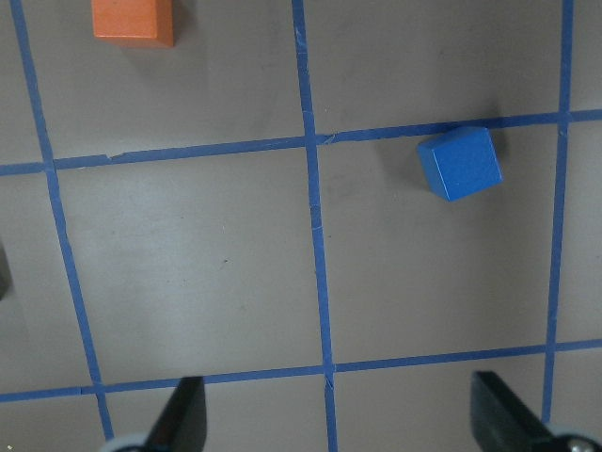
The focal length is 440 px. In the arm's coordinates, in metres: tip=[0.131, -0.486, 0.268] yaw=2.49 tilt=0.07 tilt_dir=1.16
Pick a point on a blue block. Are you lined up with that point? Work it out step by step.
Blue block: at (461, 167)
Spot straight below the gripper: (311, 235)
Offset right in the picture ≈ 0.125 m
Offset up in the picture ≈ 0.067 m
Picture right, in the arm's axes = (cos(yaw), sin(yaw)) = (cos(2.49), sin(2.49)) = (-0.795, 0.606)
Picture up, in the arm's axes = (-sin(yaw), cos(yaw)) = (-0.606, -0.795)
Move = offset right * picture right + offset up * picture up = 0.125 * (-0.795, 0.606) + 0.067 * (-0.606, -0.795) = (-0.140, 0.022) m
Goal = tip + move = (0.131, -0.486) + (-0.140, 0.022) = (-0.009, -0.464) m
Length of the move = sqrt((-0.140)^2 + 0.022^2) = 0.142 m
Lined up (within 0.02 m)? 0.142 >= 0.02, so no
